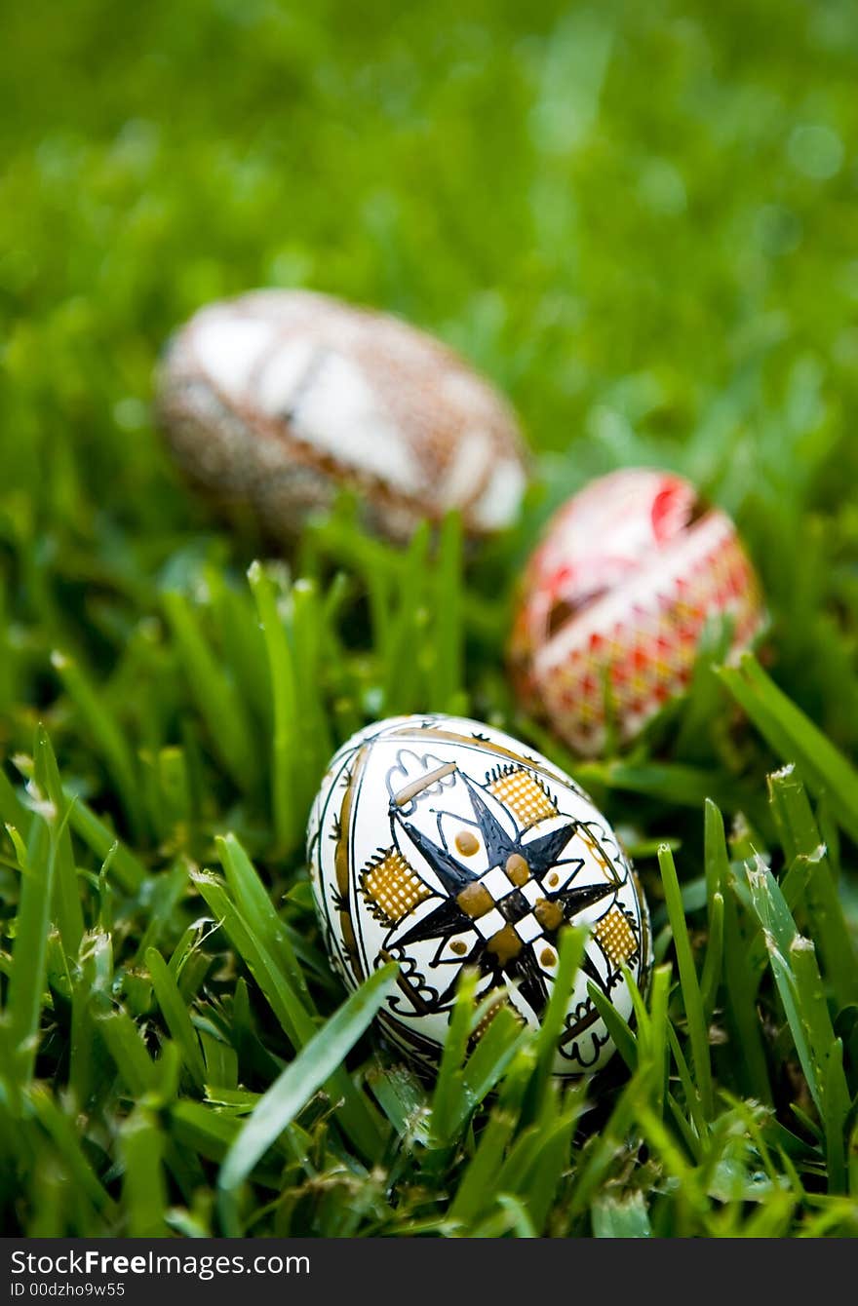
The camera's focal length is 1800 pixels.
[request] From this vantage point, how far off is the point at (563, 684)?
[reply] The camera is 31.5 cm from the point at (563, 684).
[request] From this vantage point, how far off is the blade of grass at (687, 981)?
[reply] The camera is 25.2 cm from the blade of grass at (687, 981).
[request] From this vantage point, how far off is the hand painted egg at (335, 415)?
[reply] The camera is 35.3 cm from the hand painted egg at (335, 415).
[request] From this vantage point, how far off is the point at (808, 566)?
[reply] The camera is 34.4 cm from the point at (808, 566).
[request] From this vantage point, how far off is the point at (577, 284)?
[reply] The camera is 47.7 cm from the point at (577, 284).
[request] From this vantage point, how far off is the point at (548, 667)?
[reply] The camera is 31.7 cm from the point at (548, 667).
